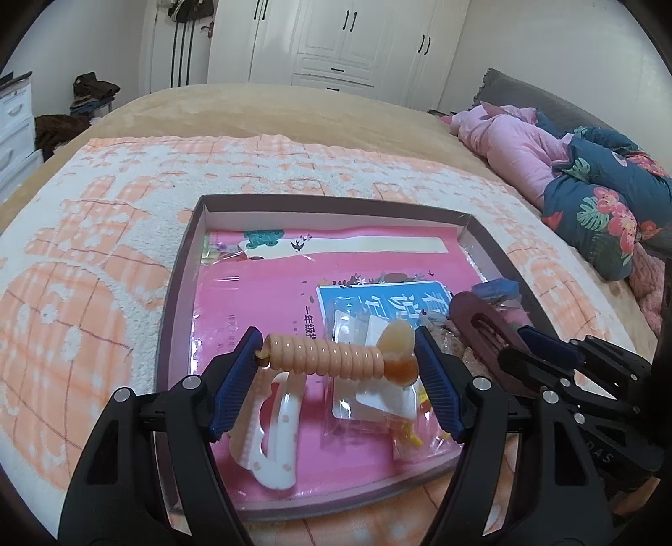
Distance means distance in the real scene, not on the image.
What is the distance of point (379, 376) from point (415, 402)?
31 mm

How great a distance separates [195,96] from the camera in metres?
0.720

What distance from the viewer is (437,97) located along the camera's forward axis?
2.205m

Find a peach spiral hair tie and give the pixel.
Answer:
[323,357]

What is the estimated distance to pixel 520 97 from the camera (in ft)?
3.743

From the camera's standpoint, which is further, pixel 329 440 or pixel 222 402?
pixel 329 440

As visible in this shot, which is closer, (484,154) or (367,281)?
(367,281)

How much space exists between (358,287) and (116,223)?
25.4 centimetres

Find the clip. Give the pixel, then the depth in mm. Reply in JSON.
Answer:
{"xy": [483, 323], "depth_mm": 173}

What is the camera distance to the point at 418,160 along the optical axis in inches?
20.13

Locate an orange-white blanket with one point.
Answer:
(105, 273)

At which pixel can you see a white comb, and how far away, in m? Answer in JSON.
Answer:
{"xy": [277, 432], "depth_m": 0.100}

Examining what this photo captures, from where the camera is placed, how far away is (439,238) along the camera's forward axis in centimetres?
28.7

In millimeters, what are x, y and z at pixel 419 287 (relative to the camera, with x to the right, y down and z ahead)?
(75, 17, 224)

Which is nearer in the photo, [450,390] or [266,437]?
[450,390]

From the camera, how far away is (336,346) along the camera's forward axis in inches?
4.37

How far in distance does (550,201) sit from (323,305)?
2.254ft

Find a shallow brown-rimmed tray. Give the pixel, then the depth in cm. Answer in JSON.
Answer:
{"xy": [336, 201], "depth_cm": 23.7}

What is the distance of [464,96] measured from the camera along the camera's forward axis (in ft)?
6.224

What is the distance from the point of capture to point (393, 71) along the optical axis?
1.958 meters

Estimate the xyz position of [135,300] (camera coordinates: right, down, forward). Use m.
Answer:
(-0.149, 0.024, 0.149)

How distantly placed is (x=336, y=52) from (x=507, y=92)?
150.7cm
